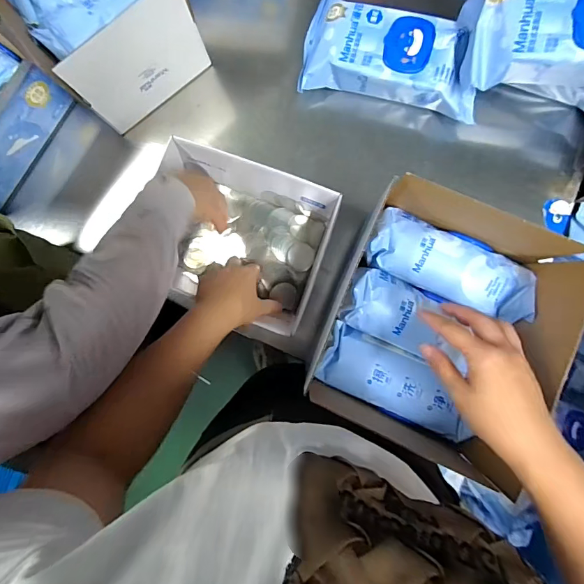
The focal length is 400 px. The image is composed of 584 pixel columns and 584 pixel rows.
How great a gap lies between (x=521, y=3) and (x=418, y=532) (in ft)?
1.845

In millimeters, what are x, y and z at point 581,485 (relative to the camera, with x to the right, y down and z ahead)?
(211, 139, 346)

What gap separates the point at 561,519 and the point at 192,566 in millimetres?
279

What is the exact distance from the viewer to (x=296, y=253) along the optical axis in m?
0.587

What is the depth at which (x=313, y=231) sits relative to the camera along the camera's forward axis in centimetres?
57.7

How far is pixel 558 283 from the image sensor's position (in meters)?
0.455

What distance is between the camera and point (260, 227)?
600 mm

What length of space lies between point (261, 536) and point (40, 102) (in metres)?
0.661

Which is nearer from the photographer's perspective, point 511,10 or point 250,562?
point 250,562

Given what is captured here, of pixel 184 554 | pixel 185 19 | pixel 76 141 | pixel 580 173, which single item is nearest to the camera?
pixel 184 554

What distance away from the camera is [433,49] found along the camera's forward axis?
54.2 cm

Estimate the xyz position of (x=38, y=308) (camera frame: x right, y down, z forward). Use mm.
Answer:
(-223, 13, 328)

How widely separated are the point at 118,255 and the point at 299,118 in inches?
16.37

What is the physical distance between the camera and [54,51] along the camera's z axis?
1.602 feet

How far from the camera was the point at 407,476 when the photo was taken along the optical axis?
0.352m

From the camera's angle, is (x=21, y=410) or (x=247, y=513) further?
(x=21, y=410)

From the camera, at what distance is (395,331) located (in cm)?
50.2

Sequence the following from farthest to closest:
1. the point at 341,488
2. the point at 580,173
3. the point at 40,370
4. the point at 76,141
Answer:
the point at 76,141
the point at 580,173
the point at 40,370
the point at 341,488

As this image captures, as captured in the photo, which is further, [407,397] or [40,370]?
[407,397]

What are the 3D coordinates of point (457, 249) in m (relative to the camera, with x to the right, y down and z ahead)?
(0.194, -0.057, 0.503)

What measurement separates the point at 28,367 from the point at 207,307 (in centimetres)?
20.5

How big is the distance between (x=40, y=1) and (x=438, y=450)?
2.623 feet

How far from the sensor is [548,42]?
47.6cm
